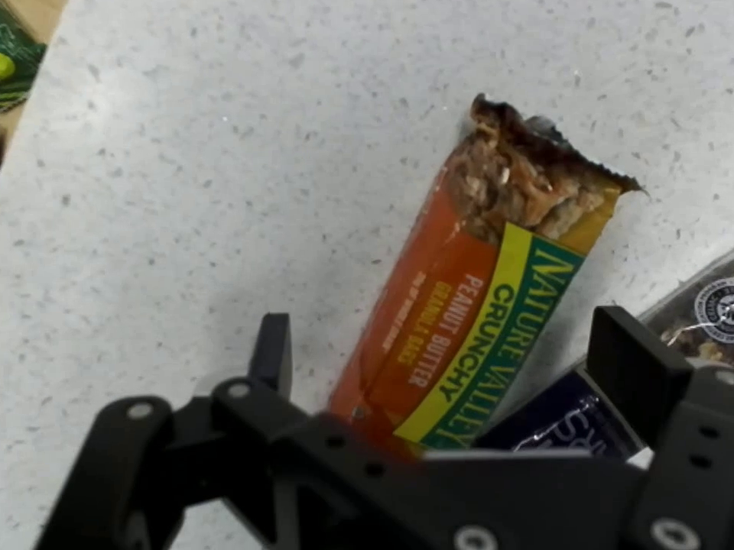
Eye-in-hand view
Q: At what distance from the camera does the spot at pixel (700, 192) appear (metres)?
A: ~0.178 metres
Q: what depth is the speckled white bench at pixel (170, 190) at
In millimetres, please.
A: ~148 millimetres
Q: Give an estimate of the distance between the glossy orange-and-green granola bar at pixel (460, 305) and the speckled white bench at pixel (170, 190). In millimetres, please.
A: ~84 millimetres
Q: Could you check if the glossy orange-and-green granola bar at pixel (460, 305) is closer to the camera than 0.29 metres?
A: yes
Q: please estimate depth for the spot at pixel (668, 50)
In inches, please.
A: ~6.3 inches
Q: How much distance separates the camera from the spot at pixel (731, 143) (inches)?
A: ~6.8 inches
